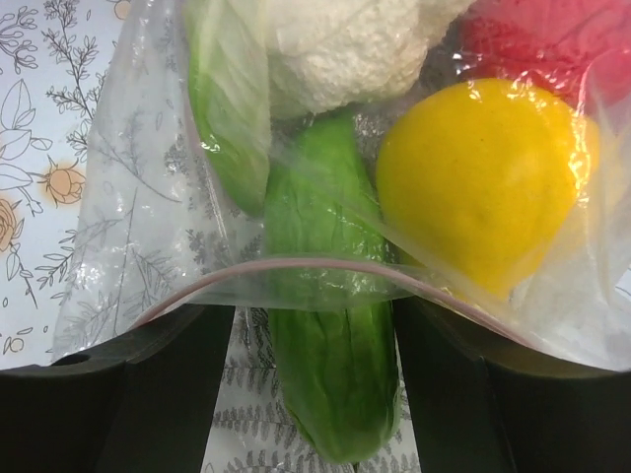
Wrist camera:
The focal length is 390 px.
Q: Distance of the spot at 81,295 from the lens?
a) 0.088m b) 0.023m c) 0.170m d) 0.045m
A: c
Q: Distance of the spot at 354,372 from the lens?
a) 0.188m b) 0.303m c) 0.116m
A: c
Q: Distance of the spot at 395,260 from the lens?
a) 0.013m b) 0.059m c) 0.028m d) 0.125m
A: d
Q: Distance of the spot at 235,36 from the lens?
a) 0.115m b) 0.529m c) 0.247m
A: a
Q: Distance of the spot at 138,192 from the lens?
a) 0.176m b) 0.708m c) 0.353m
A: a
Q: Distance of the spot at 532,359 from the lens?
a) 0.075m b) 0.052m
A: a
